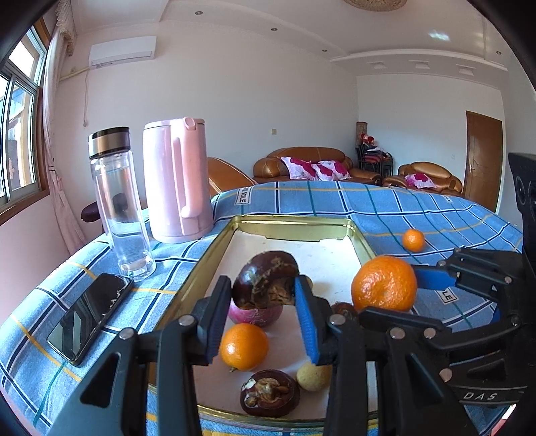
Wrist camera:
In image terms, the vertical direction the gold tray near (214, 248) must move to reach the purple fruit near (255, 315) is down.
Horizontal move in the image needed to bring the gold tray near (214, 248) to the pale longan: right.
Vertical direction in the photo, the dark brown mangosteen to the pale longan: down.
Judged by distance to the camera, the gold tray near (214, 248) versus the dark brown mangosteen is farther.
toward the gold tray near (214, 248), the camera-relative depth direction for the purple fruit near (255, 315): farther
